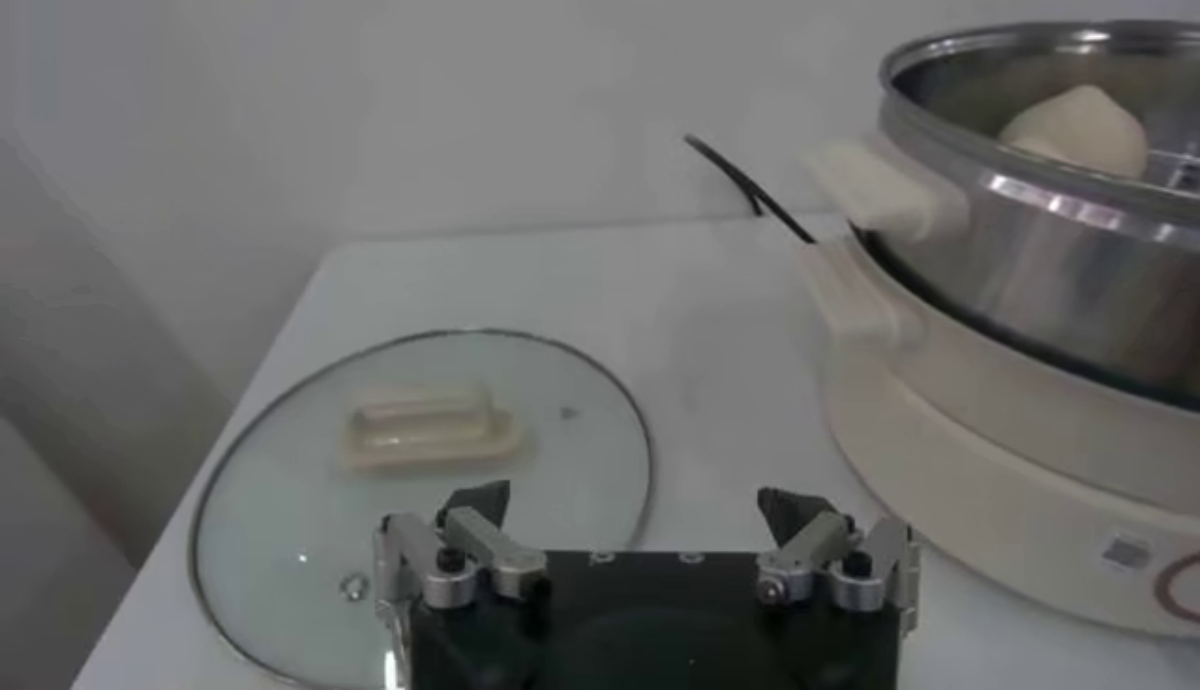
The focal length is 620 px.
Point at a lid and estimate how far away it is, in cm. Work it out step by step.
Position in the image: (289, 510)
Opposite edges: (205, 610), (616, 378)
Span in pixels = sqrt((616 - 205)^2 + (610 - 378)^2) = 472 px
Actual span: about 28.8 cm
Depth = focal length * actual span / span in pixels = 620 * 28.8 / 472 = 37.8 cm
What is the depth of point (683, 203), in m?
0.66
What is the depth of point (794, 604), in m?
0.15
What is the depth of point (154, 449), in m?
0.78
